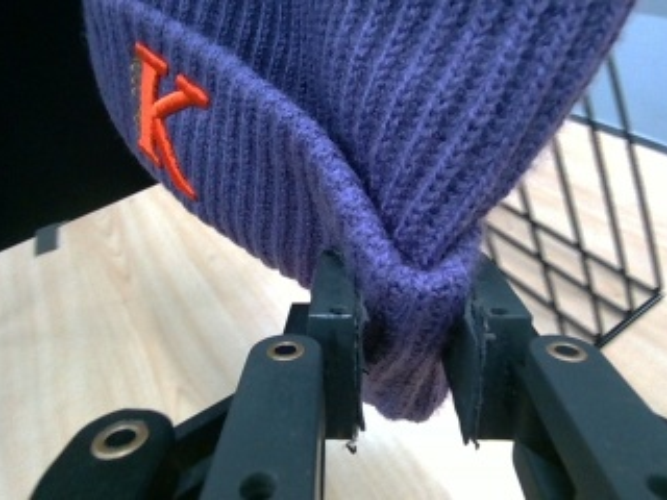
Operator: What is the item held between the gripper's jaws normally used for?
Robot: Keeping the head warm
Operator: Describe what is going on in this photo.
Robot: A dark gripper is pinching a ribbed purple knit hat with an orange letter K on it. Below it is a light wood-look surface, and a black wire rack or basket stands on the right.
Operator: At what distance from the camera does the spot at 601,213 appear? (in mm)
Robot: 369 millimetres.
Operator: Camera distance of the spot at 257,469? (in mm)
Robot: 48 millimetres.
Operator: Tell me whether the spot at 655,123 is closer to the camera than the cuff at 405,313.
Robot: No.
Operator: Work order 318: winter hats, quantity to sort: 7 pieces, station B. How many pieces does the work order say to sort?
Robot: The work order says to sort 7 pieces.
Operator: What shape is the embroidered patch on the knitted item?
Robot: It is shaped like the capital letter K.
